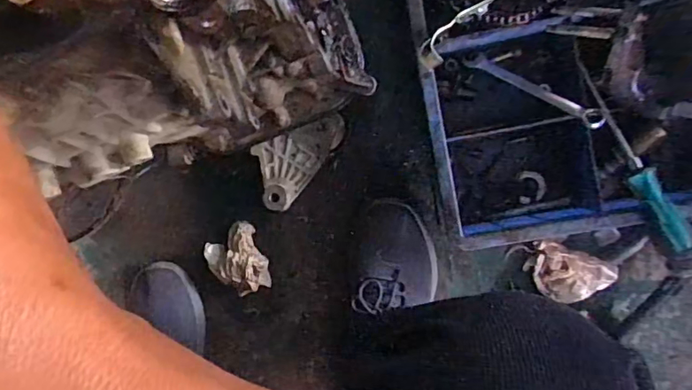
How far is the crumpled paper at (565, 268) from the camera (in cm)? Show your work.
Edges: (530, 251), (615, 282)
Real span ≈ 10.5 cm
Apparent span = sqrt((615 - 530)^2 + (282 - 251)^2) = 90 px
Focal length ≈ 520 px
Depth = focal length * real span / apparent span = 520 * 10.5 / 90 = 60.7 cm
